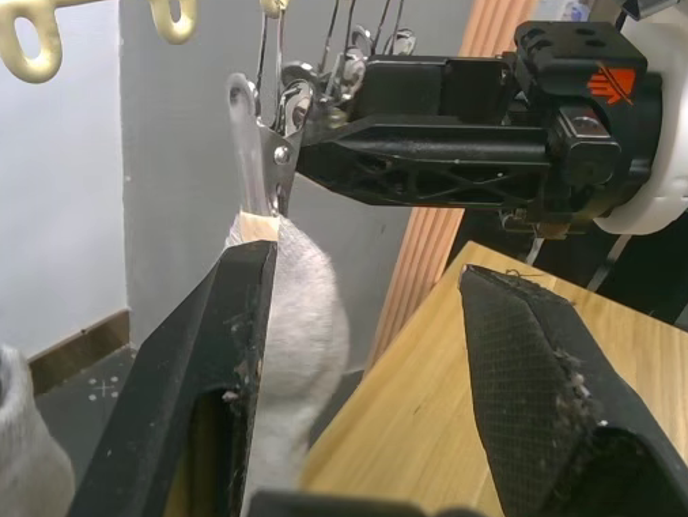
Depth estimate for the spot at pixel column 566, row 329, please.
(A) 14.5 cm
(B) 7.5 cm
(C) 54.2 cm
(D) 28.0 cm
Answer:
(B)
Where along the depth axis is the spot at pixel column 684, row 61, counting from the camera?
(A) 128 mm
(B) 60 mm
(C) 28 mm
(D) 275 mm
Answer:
(A)
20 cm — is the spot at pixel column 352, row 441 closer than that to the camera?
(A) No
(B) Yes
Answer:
(A)
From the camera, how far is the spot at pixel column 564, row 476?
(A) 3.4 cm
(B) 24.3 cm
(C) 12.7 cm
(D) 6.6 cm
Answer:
(D)
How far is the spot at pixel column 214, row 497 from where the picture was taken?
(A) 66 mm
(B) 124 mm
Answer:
(A)
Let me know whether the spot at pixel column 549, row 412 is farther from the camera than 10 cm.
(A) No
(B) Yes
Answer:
(A)
